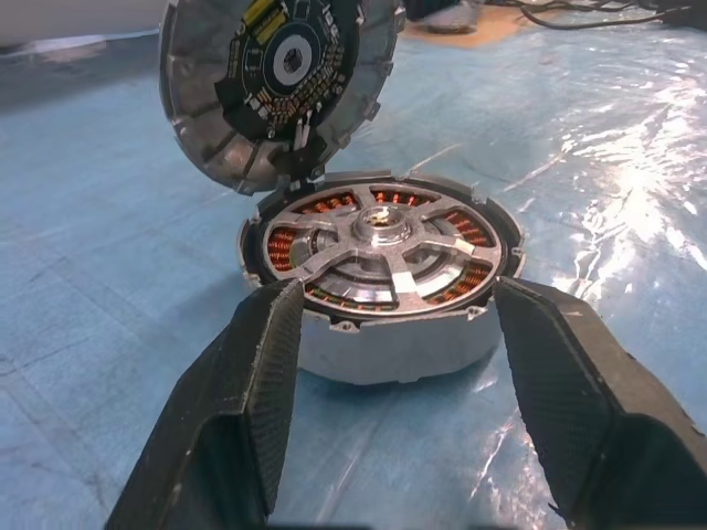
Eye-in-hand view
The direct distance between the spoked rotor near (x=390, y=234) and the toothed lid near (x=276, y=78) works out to 62 mm.
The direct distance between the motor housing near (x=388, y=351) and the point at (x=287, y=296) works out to 34 mm.
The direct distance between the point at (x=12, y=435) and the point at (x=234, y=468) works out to 101 mm.
